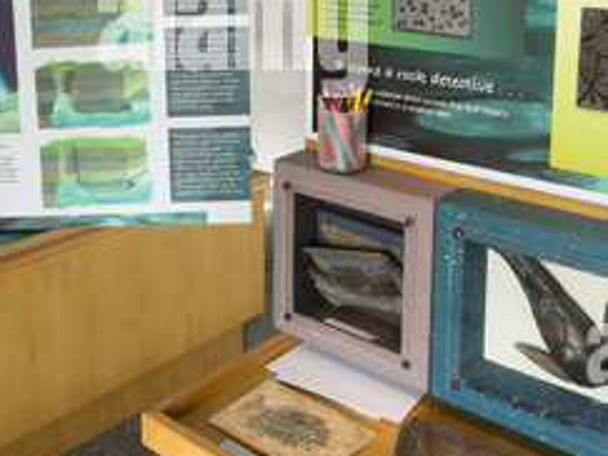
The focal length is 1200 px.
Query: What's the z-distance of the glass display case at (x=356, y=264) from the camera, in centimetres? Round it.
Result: 206
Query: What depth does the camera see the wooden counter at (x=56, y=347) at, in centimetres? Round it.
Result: 315
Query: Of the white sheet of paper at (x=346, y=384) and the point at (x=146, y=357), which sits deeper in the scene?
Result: point at (x=146, y=357)
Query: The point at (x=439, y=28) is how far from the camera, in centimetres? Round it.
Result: 200
